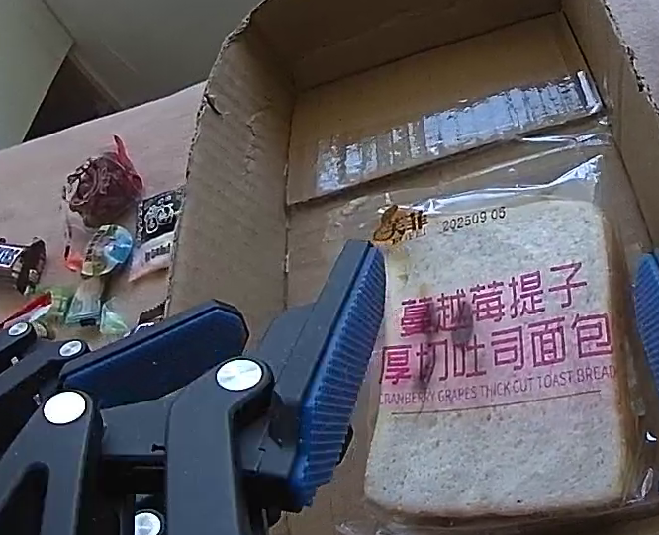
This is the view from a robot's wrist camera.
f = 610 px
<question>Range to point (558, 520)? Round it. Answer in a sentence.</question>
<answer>That's 0.15 metres.</answer>
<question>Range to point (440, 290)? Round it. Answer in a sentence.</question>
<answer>That's 0.19 metres.</answer>
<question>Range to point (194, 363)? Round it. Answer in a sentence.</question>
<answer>That's 0.16 metres.</answer>
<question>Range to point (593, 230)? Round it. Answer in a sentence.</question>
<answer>That's 0.17 metres.</answer>
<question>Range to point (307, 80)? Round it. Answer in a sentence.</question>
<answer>That's 0.33 metres.</answer>
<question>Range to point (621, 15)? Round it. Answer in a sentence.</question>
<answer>That's 0.25 metres.</answer>
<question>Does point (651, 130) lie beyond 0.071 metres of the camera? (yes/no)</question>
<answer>Yes</answer>
